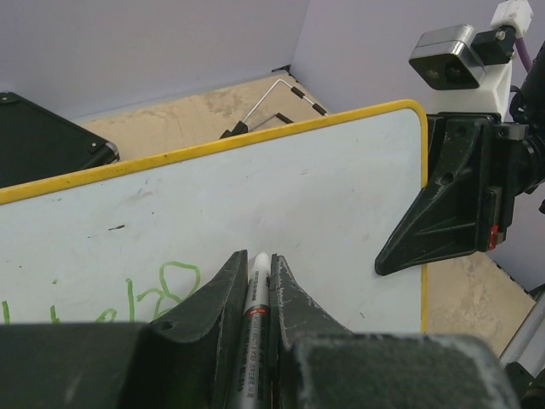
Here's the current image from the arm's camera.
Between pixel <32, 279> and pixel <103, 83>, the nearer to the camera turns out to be pixel <32, 279>.
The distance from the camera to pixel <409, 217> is 24 cm.
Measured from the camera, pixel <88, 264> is 15 cm away.
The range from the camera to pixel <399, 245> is 24 cm.
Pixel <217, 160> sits 17 cm from the camera.
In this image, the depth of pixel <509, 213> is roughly 24 cm.
